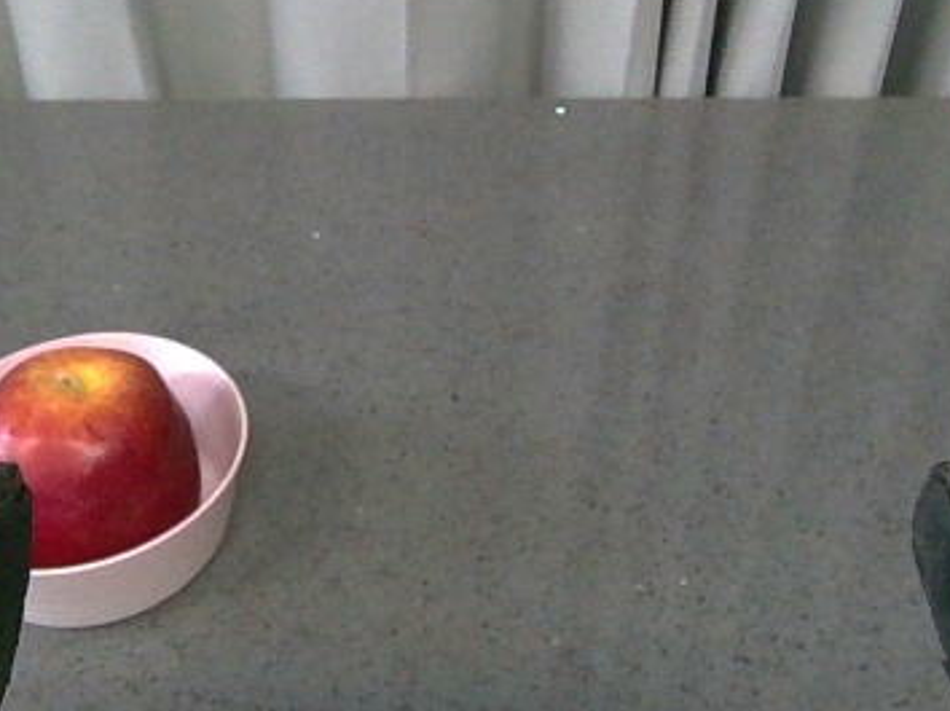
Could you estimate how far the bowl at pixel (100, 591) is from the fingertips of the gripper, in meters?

~0.291 m.

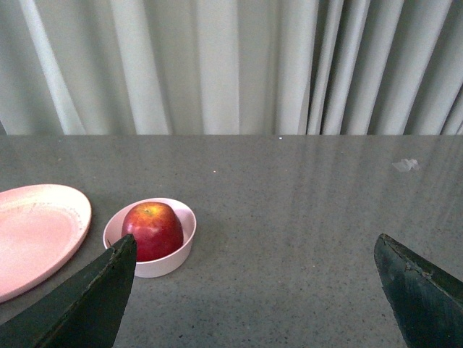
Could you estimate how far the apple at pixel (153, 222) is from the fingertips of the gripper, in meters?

~0.273 m.

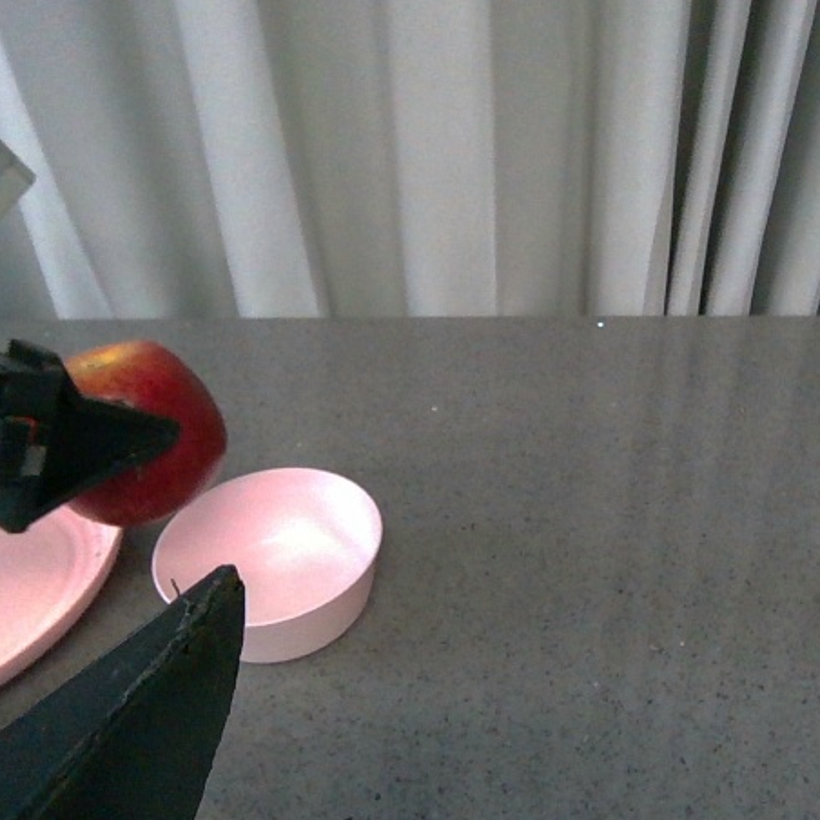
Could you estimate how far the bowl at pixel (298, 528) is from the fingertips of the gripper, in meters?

~0.370 m.

